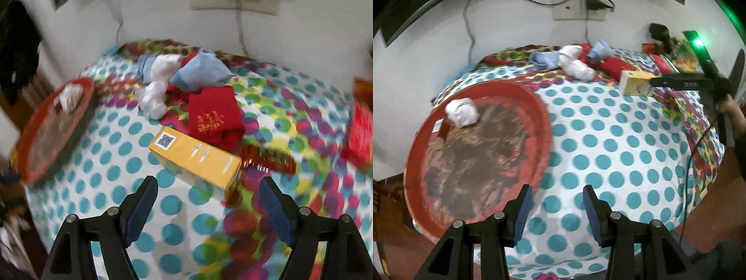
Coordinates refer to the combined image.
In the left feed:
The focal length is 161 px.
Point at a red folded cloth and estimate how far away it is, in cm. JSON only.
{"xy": [214, 117], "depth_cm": 17.4}
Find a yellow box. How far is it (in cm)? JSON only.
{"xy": [198, 159], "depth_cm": 13.6}
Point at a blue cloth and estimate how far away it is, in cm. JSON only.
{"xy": [201, 70], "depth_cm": 19.6}
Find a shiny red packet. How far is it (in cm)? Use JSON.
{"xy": [269, 159], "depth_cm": 16.4}
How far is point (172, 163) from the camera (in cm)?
14.3
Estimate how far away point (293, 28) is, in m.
0.21
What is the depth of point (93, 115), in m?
0.27
